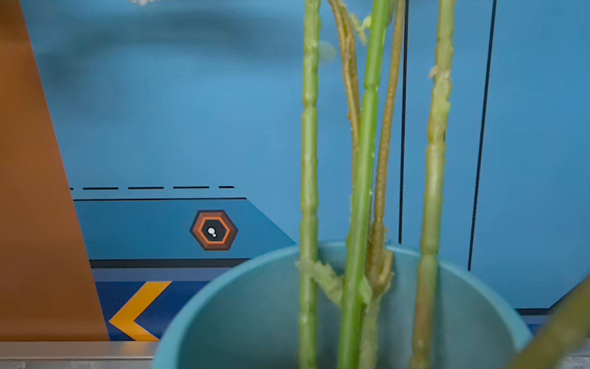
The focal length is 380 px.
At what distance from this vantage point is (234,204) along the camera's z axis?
39.0cm

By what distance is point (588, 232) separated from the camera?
348 mm

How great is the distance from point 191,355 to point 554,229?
38.4 centimetres

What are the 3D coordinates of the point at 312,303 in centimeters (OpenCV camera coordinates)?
(0.5, 2.7, 9.9)

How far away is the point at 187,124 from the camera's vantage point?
1.194ft

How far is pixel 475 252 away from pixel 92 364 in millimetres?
393

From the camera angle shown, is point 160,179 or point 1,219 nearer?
point 160,179

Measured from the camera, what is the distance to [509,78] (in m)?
0.303

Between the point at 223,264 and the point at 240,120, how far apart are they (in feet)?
0.486

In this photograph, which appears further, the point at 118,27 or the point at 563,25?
the point at 118,27

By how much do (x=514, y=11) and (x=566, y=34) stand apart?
4.9 centimetres

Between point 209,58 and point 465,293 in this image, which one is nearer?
point 465,293

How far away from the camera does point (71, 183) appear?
0.406m

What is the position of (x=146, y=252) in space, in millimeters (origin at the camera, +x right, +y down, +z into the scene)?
(-148, 63, 427)

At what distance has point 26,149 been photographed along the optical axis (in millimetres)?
397

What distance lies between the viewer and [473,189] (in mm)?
348

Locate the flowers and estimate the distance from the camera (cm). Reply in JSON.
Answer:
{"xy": [366, 150], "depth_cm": 8.6}

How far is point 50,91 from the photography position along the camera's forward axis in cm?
37.0
